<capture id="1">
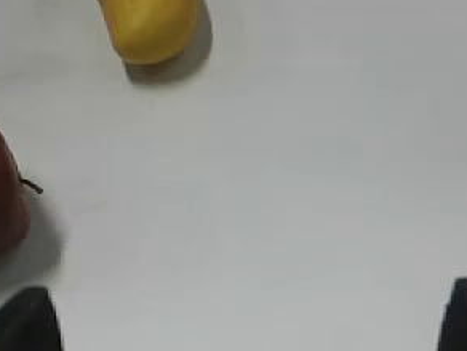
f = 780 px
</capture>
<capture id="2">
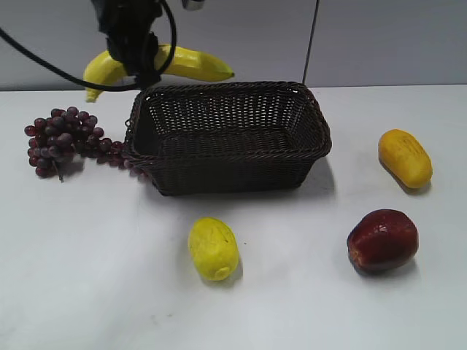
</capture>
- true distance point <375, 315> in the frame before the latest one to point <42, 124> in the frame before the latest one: 224 millimeters.
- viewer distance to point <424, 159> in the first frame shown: 443 millimeters.
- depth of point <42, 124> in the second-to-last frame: 468 millimeters.
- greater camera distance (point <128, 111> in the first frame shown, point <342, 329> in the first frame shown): Point <128, 111> in the first frame shown.
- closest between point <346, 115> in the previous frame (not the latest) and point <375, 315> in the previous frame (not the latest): Point <375, 315> in the previous frame (not the latest).
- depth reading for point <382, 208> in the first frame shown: 422 millimeters.
